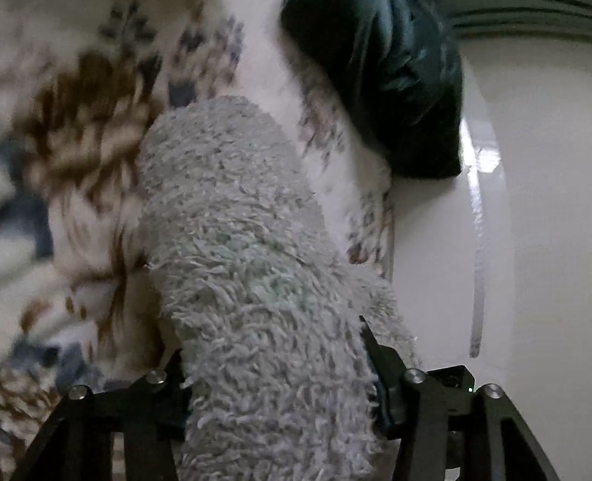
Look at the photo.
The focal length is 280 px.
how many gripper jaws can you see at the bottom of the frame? two
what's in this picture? A fluffy grey cloth between black gripper jaws, over a floral fabric, with a dark bundle and a pale glossy surface to the right.
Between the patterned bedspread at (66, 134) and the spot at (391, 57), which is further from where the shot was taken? The spot at (391, 57)
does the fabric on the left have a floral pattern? Yes, it has brown and blue flowers on a pale background.
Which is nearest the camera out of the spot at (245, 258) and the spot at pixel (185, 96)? The spot at (245, 258)
